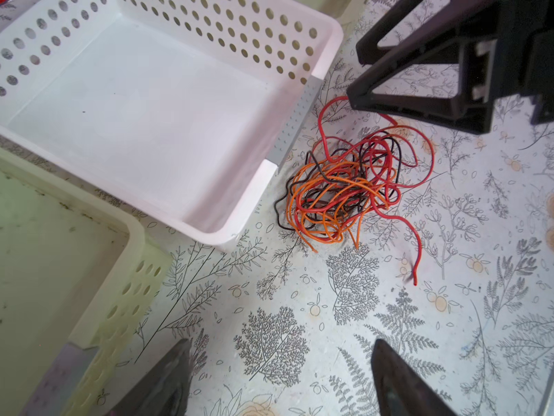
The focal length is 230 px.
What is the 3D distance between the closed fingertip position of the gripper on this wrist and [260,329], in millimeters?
117

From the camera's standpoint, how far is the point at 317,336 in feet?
0.653

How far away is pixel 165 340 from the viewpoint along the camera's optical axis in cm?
19.2

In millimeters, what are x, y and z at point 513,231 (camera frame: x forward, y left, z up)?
(244, -258, -24)

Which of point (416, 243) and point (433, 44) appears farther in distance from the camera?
point (416, 243)

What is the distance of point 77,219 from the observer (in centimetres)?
21.9

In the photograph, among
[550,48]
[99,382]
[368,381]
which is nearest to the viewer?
[550,48]

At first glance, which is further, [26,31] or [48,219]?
[26,31]

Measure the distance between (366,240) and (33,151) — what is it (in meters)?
0.265

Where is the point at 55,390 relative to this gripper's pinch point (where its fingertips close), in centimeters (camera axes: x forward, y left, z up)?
(1.8, 10.7, -2.7)

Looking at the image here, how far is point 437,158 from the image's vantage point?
0.885ft

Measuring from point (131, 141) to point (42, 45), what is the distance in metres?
0.139

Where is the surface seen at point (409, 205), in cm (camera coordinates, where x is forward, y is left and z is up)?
(24.7, -14.4, 0.1)

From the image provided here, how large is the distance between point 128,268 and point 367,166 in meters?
0.221

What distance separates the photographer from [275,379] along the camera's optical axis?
186mm

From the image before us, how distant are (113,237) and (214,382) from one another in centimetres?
14.8

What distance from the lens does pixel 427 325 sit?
0.678 ft

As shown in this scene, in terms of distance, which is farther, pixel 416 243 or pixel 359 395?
pixel 416 243

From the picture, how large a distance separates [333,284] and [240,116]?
19.7cm

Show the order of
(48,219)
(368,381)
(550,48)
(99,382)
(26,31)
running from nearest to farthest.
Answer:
(550,48) < (99,382) < (368,381) < (48,219) < (26,31)

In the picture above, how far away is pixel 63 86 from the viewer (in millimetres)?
269

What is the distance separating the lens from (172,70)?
28.5 centimetres

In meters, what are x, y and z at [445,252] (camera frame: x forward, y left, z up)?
(0.231, -0.173, -0.043)

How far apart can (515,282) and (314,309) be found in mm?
209

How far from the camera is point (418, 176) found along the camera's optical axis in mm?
260

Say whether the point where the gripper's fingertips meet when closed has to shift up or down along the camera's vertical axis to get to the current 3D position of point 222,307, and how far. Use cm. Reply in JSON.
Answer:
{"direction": "down", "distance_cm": 2.7}

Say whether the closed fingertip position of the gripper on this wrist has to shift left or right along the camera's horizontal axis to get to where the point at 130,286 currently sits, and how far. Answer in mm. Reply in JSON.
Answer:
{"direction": "left", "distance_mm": 100}
